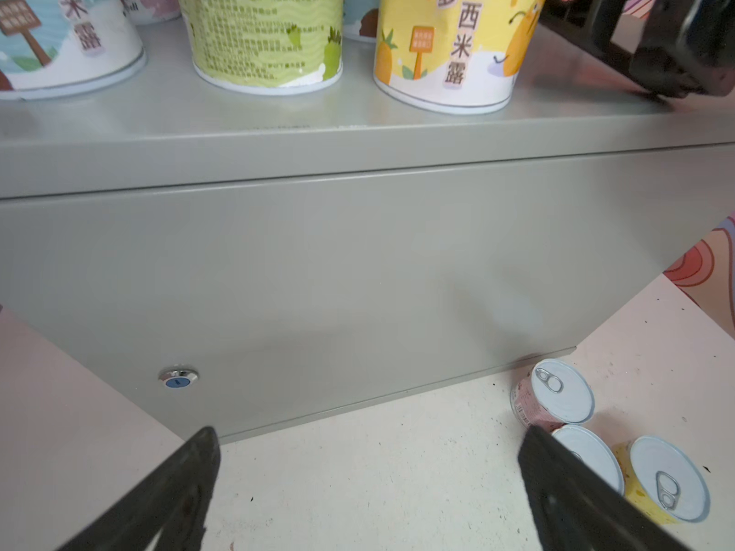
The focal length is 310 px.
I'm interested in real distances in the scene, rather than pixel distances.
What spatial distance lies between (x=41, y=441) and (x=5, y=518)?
6.6cm

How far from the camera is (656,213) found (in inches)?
9.33

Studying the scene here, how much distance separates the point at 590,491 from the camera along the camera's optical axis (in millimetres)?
68

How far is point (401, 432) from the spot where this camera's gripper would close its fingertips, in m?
0.326

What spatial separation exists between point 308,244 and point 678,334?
2.178ft

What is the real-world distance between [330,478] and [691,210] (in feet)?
1.372

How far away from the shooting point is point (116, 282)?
15.5cm

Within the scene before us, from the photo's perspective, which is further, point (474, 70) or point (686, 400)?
point (686, 400)

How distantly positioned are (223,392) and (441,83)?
27.3 centimetres

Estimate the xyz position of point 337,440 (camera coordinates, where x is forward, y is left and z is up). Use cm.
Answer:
(37.8, 3.7, -18.7)

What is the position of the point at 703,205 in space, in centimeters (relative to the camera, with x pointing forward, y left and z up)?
(24.9, -27.5, 5.3)

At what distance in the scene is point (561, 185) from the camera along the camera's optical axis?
185 millimetres

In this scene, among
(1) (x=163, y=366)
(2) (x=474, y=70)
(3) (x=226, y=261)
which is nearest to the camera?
(2) (x=474, y=70)

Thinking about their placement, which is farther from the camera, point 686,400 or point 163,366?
point 686,400

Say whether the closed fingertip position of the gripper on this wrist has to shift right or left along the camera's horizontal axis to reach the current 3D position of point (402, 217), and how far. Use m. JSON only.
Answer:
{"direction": "right", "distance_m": 0.020}

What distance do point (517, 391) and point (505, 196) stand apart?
323mm

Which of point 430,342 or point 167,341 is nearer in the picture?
point 167,341

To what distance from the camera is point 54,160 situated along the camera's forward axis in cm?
10.8

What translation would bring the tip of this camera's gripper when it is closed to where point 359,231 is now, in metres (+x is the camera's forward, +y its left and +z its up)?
(0.076, 0.005, 0.072)

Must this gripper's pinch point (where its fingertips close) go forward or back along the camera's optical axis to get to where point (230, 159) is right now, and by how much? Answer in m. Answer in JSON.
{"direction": "forward", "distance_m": 0.029}

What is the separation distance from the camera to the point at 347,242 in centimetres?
17.5

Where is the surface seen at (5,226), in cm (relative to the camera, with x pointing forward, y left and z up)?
(12.1, 14.2, 1.8)

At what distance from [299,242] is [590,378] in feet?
1.619

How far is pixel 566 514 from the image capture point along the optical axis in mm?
74

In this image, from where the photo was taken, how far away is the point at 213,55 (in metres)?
0.130

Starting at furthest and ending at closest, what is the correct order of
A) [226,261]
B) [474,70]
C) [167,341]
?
[167,341], [226,261], [474,70]

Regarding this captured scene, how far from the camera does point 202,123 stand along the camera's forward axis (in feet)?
0.393
